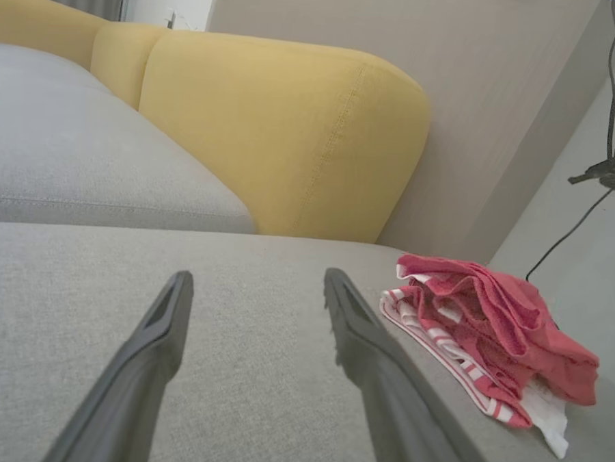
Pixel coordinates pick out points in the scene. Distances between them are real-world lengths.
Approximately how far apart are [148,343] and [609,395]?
0.584 metres

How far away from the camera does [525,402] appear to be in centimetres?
29.3

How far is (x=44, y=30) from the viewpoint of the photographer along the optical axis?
6.301ft

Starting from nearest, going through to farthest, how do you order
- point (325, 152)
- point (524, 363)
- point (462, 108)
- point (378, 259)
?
1. point (524, 363)
2. point (378, 259)
3. point (325, 152)
4. point (462, 108)

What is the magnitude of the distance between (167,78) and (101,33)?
133.5 centimetres

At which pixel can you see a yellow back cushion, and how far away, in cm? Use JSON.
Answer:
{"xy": [283, 127], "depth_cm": 68.2}

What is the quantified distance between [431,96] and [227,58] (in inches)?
19.96

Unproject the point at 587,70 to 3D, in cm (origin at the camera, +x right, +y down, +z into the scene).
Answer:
(54.3, -31.1, 72.8)

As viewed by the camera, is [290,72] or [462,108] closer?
[290,72]

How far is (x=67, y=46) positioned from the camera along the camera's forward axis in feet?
6.611

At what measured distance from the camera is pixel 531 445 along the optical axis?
0.864 feet

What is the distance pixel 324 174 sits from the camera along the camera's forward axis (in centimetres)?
64.4

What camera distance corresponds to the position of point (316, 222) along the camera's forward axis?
68.1 centimetres

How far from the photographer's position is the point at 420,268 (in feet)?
1.117

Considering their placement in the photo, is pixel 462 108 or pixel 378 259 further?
pixel 462 108

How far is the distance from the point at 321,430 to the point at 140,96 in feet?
4.955

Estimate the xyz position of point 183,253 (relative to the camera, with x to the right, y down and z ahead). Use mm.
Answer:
(-120, 22, 310)

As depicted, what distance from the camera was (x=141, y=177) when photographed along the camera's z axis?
0.525 metres

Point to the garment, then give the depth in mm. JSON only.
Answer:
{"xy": [488, 319], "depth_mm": 293}
